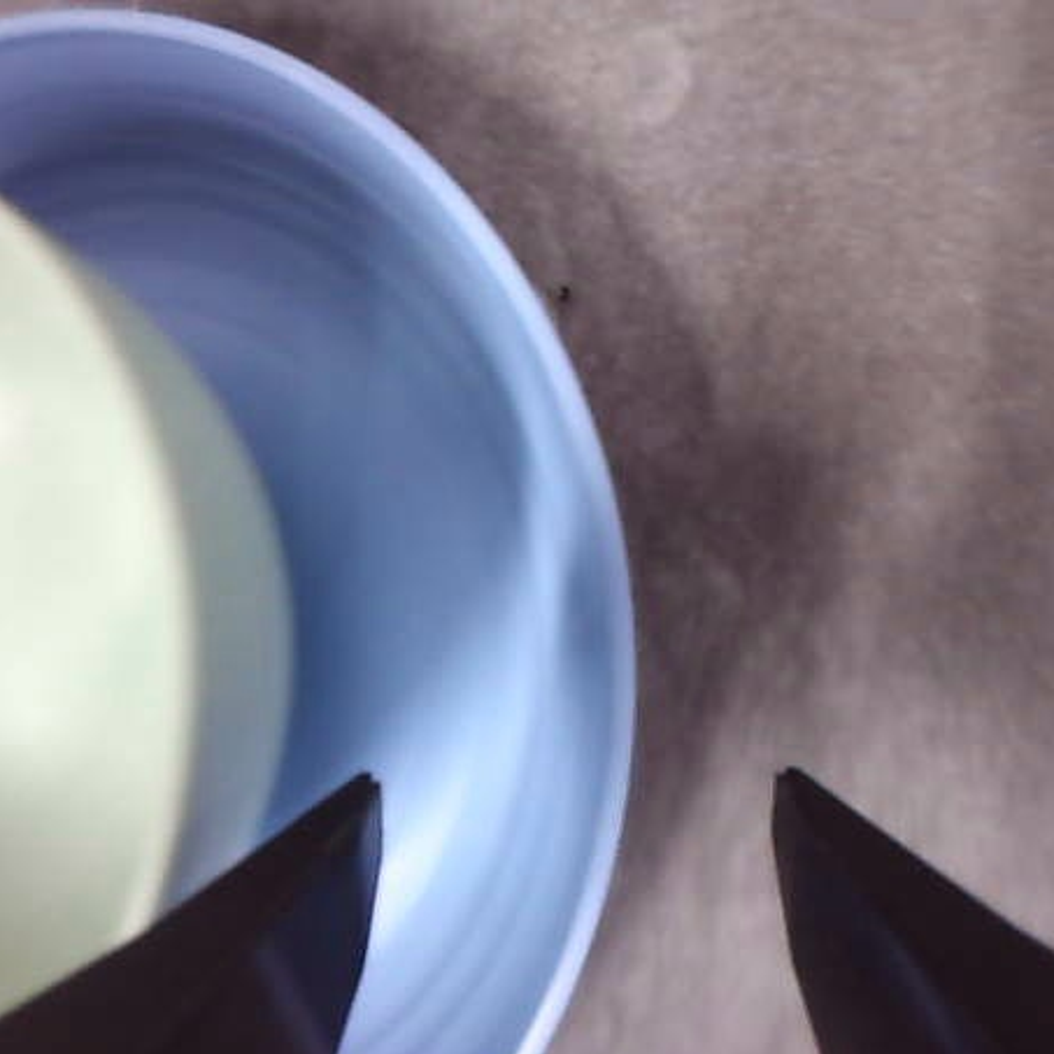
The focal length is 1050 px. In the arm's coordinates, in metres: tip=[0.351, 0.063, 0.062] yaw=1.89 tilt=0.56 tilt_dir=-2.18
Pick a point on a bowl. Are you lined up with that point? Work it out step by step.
Bowl: at (54, 599)
Going straight down, the gripper lands at: (619, 789)
Offset right in the image: about -0.106 m
Offset up in the image: about 0.024 m
Image right, in the arm's axes = (cos(yaw), sin(yaw)) = (cos(1.89), sin(1.89)) = (-0.314, 0.949)
Image up, in the arm's axes = (-sin(yaw), cos(yaw)) = (-0.949, -0.314)
Move = offset right * image right + offset up * image up = -0.106 * (-0.314, 0.949) + 0.024 * (-0.949, -0.314) = (0.011, -0.108) m
New position = tip + move = (0.351, 0.063) + (0.011, -0.108) = (0.362, -0.045) m
Length of the move = sqrt(0.011^2 + (-0.108)^2) = 0.109 m
Lined up (within 0.02 m)? 0.109 >= 0.02, so no
